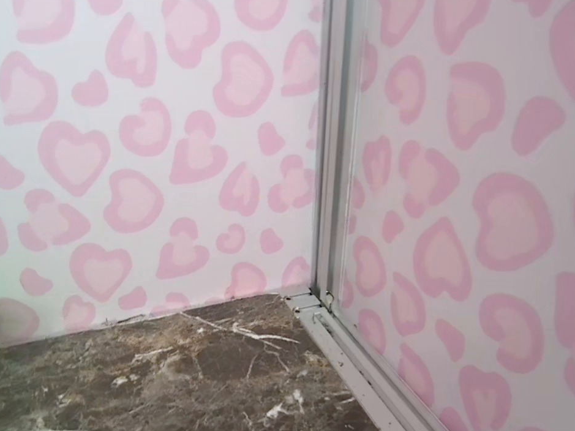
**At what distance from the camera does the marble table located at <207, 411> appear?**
35.3 cm.

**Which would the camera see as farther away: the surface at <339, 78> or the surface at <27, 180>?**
The surface at <339, 78>.

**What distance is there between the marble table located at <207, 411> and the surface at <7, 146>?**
33.3 cm.

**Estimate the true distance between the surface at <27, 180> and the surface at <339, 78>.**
36.8 cm.

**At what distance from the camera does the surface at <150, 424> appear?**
33.4 cm.

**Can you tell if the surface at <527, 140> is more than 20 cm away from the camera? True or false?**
True.

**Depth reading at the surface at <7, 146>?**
40.8 cm.

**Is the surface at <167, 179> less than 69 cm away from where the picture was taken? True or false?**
True.

